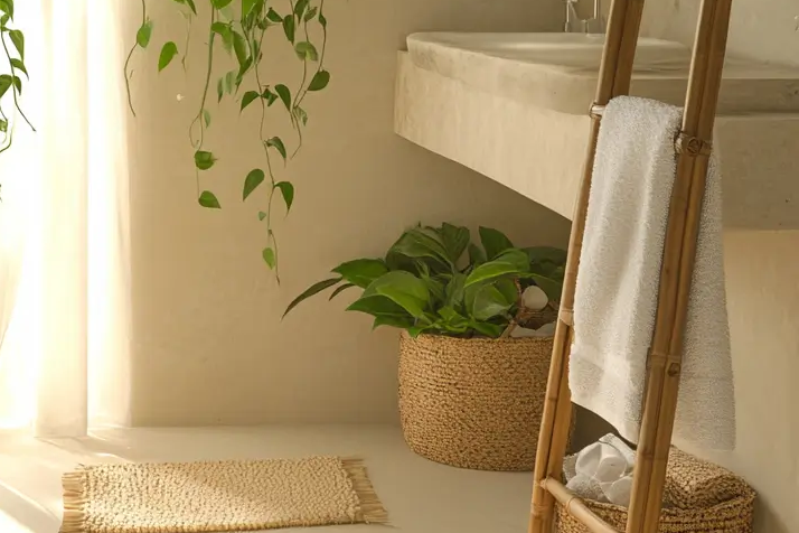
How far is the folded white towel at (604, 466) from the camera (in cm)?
242.8
